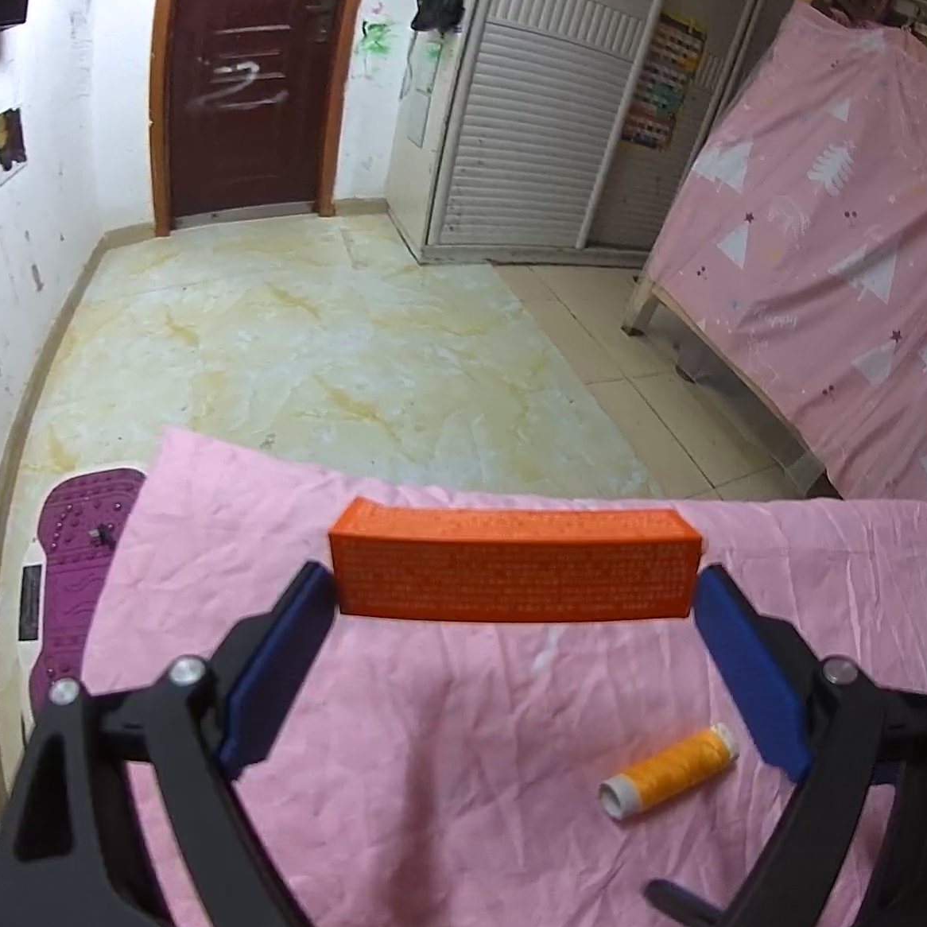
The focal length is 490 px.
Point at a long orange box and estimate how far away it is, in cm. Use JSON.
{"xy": [514, 568], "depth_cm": 10.6}
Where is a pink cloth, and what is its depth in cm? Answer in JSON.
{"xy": [427, 738], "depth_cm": 14.1}
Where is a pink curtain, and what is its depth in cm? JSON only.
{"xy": [904, 261], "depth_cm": 95.1}
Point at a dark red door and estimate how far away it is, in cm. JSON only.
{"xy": [244, 79], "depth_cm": 140.0}
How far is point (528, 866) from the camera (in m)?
0.116
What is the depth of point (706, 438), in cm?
154.1
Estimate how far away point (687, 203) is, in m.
1.471
